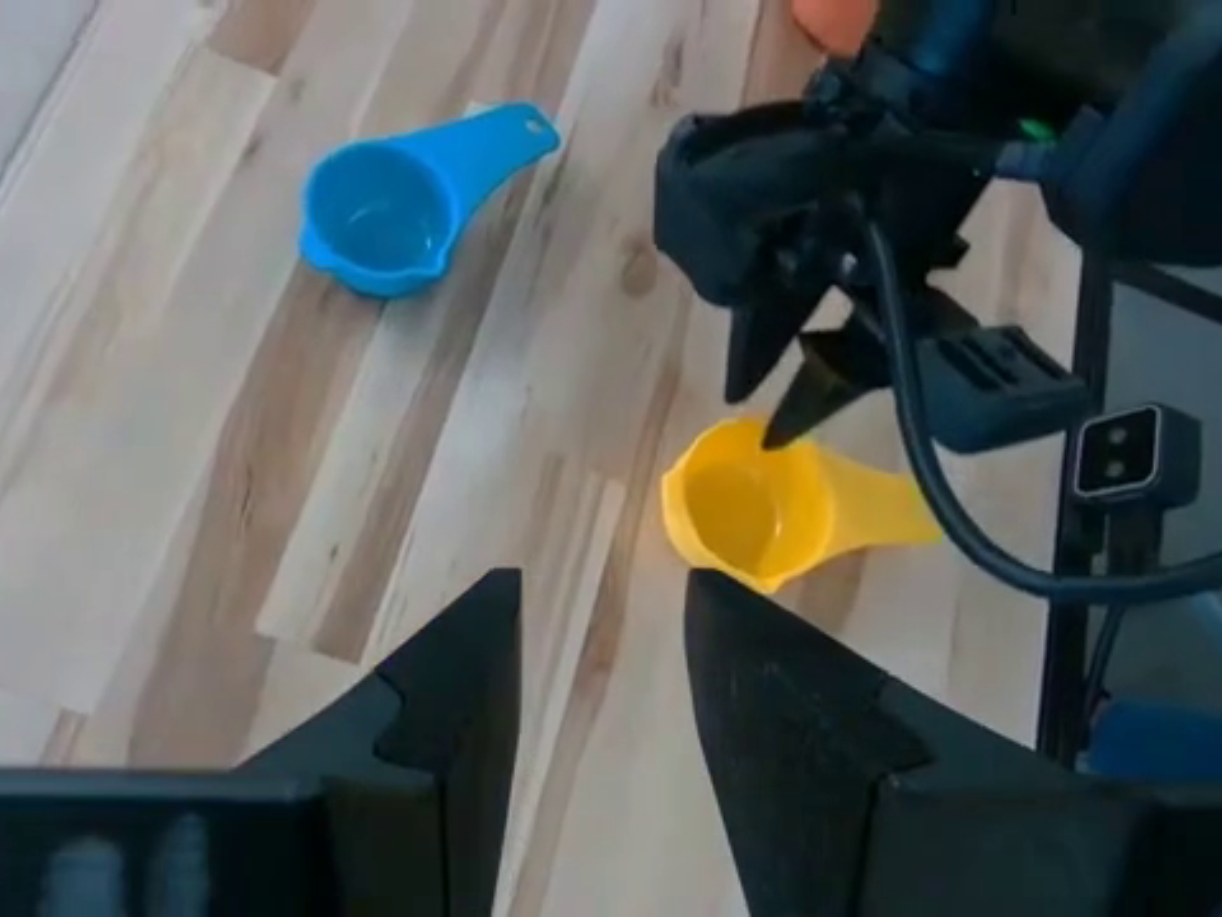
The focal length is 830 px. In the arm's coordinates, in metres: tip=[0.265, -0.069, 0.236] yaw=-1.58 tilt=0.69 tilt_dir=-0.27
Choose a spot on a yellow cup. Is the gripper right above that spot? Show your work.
Yellow cup: at (770, 510)
Going straight down, the gripper lands at: (441, 693)
Error right in the picture ≈ 0.148 m
Error up in the picture ≈ 0.083 m
Picture right, in the arm's axes = (cos(yaw), sin(yaw)) = (cos(-1.58), sin(-1.58)) = (-0.009, -1.000)
Picture up, in the arm's axes = (-sin(yaw), cos(yaw)) = (1.000, -0.009)
Move = error right × picture right + error up × picture up = 0.148 × (-0.009, -1.000) + 0.083 × (1.000, -0.009) = (0.082, -0.149) m
Goal = tip + move = (0.265, -0.069) + (0.082, -0.149) = (0.347, -0.218) m
Distance to move = √(0.082² + (-0.149)²) = 0.170 m
Lined up (within 0.02 m)? 0.170 ≥ 0.02, so no
